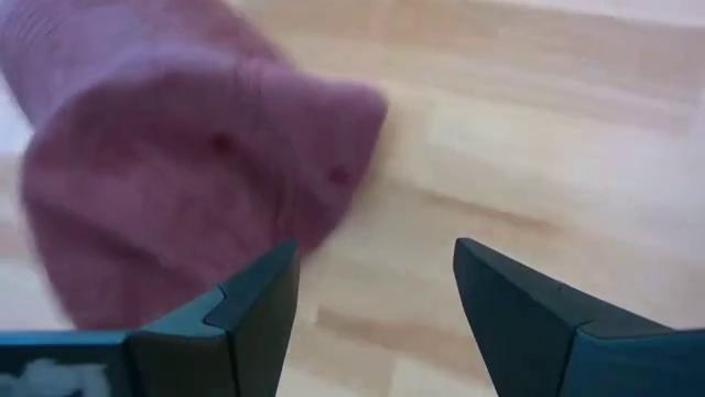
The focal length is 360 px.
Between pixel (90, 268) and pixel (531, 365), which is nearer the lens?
Pixel (531, 365)
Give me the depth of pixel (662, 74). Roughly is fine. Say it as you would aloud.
One hundred fifty-one millimetres
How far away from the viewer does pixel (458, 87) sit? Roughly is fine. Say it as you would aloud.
One hundred seventy millimetres
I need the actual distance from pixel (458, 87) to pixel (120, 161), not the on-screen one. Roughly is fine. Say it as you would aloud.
One hundred sixty-six millimetres
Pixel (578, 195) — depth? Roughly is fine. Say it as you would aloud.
One hundred sixty-three millimetres
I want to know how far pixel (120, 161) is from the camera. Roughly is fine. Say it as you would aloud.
One hundred seventy-two millimetres
